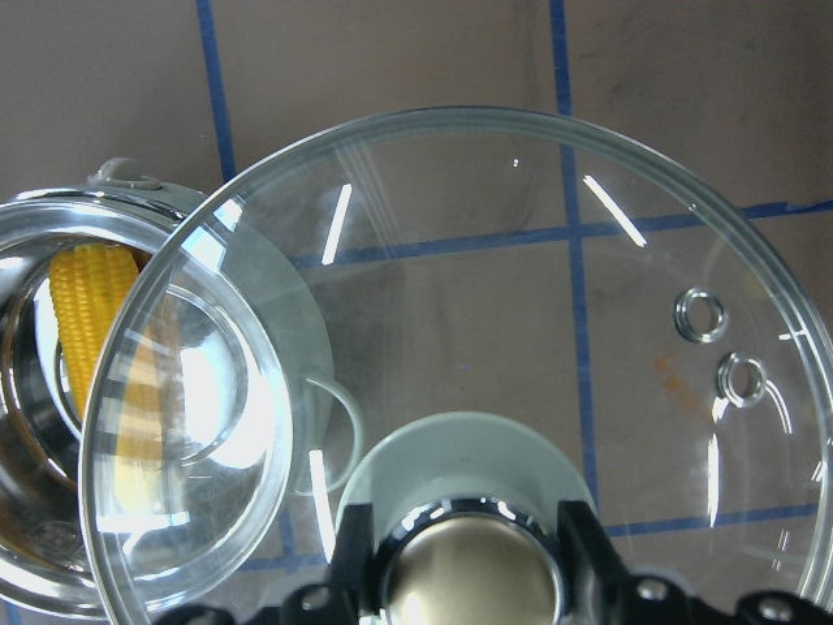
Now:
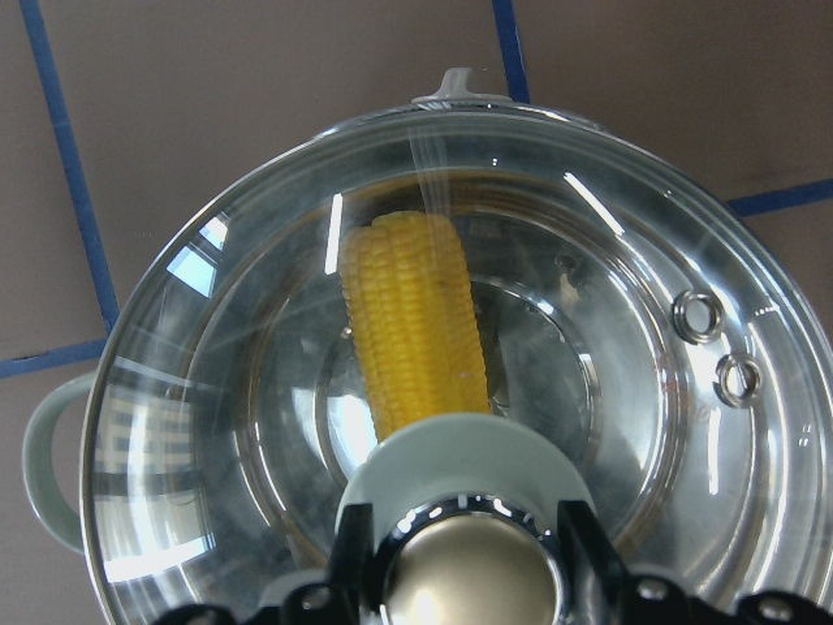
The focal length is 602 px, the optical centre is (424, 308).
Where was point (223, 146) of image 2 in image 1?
[13, 170]
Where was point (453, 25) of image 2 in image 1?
[181, 102]
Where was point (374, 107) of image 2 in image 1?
[123, 154]
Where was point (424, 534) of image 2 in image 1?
moved
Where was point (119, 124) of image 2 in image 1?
out of view
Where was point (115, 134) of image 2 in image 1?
out of view
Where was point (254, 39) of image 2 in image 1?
[38, 96]
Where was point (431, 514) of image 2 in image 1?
moved
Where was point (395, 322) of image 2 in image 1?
[72, 316]
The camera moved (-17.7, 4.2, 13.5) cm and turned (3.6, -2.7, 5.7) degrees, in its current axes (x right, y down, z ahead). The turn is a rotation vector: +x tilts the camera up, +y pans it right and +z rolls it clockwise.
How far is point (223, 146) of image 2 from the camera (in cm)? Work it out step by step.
In image 1: (13, 170)
Lens distortion: small
Corrected for the turn = (13, 170) rotated by (-3.6, 2.7, -5.7) degrees = (48, 251)
Disparity in x = 48 − 223 = -175 px
Pixels from centre = 48 − 424 = -376 px
Depth = (focal length × move right − pixels from centre × move ahead) ÷ disparity = (602 × (-17.7) − (-376) × 13.5) ÷ (-175) = (-10655.4 − (-5076)) ÷ (-175) = -5579.4 ÷ (-175) = 31.9 cm
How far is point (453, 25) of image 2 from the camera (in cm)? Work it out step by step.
In image 1: (181, 102)
Lens distortion: small
Corrected for the turn = (181, 102) rotated by (-3.6, 2.7, -5.7) degrees = (201, 169)
Disparity in x = 201 − 453 = -252 px
Pixels from centre = 201 − 424 = -223 px
Depth = (focal length × move right − pixels from centre × move ahead) ÷ disparity = (602 × (-17.7) − (-223) × 13.5) ÷ (-252) = (-10655.4 − (-3010.5)) ÷ (-252) = -7644.9 ÷ (-252) = 30.3 cm
